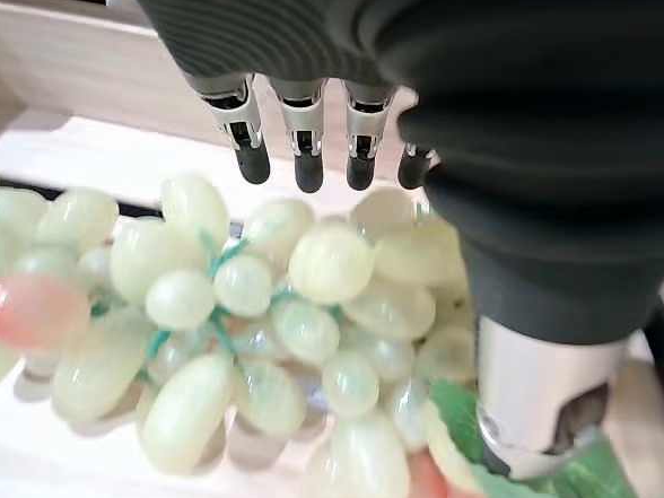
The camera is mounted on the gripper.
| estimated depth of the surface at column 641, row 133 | 4.5 centimeters |
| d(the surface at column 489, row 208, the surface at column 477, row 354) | 3.9 centimeters |
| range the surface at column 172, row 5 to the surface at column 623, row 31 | 7.3 centimeters |
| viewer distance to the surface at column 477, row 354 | 8.1 centimeters |
